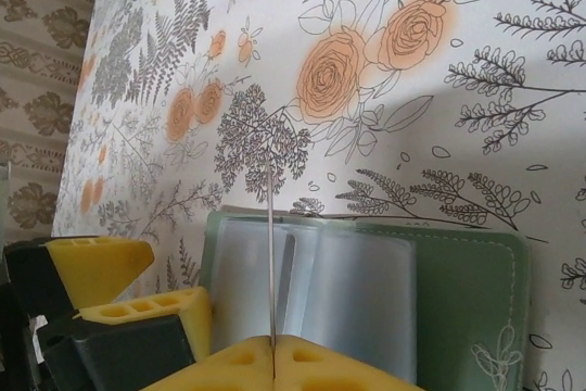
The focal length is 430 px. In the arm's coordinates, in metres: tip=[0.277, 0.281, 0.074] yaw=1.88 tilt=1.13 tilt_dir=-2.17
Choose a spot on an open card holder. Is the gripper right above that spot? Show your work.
Open card holder: pixel (460, 294)
Going straight down, the gripper lands at: (410, 353)
Error right in the picture: about 0.014 m
Error up in the picture: about 0.015 m
Picture right, in the arm's axes = (cos(yaw), sin(yaw)) = (cos(1.88), sin(1.88)) = (-0.304, 0.953)
Picture up, in the arm's axes = (-sin(yaw), cos(yaw)) = (-0.953, -0.304)
Move = error right * picture right + error up * picture up = 0.014 * (-0.304, 0.953) + 0.015 * (-0.953, -0.304) = (-0.019, 0.009) m
New position = tip + move = (0.277, 0.281) + (-0.019, 0.009) = (0.258, 0.290) m
Distance to move = sqrt((-0.019)^2 + 0.009^2) = 0.021 m
Lined up (within 0.02 m)? 0.021 >= 0.02, so no
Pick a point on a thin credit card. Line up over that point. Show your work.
Thin credit card: pixel (271, 262)
Going straight down, the gripper lands at: (410, 353)
Error right in the picture: about -0.046 m
Error up in the picture: about 0.033 m
Picture right, in the arm's axes = (cos(yaw), sin(yaw)) = (cos(1.88), sin(1.88)) = (-0.304, 0.953)
Picture up, in the arm's axes = (-sin(yaw), cos(yaw)) = (-0.953, -0.304)
Move = error right * picture right + error up * picture up = -0.046 * (-0.304, 0.953) + 0.033 * (-0.953, -0.304) = (-0.017, -0.054) m
New position = tip + move = (0.277, 0.281) + (-0.017, -0.054) = (0.260, 0.227) m
Distance to move = sqrt((-0.017)^2 + (-0.054)^2) = 0.057 m
Lined up already (within 0.02 m)? 0.057 >= 0.02, so no
